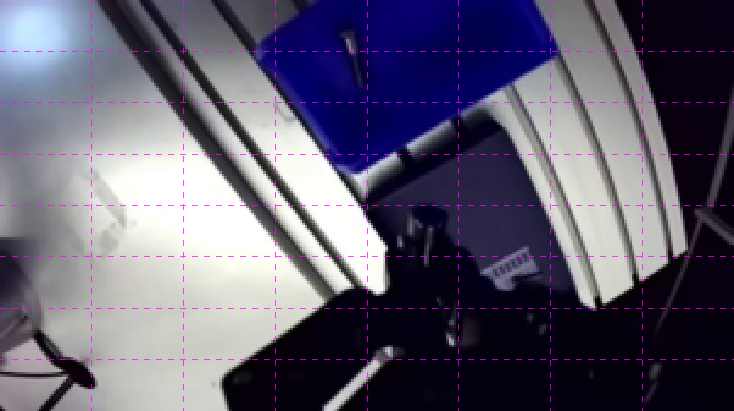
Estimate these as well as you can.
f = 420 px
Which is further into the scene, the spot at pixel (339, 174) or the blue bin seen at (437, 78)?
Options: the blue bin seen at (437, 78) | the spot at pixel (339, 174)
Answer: the spot at pixel (339, 174)
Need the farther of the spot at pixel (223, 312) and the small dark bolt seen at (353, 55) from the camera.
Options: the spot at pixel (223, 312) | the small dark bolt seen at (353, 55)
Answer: the spot at pixel (223, 312)
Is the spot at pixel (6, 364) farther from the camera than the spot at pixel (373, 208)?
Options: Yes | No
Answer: Yes
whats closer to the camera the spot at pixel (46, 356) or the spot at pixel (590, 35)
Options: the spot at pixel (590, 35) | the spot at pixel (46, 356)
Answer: the spot at pixel (590, 35)
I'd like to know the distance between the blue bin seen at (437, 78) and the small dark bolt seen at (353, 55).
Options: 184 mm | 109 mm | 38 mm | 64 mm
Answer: 64 mm
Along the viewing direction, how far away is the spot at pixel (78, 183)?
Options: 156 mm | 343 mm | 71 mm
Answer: 343 mm
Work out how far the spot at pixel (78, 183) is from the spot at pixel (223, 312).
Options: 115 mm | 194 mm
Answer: 194 mm
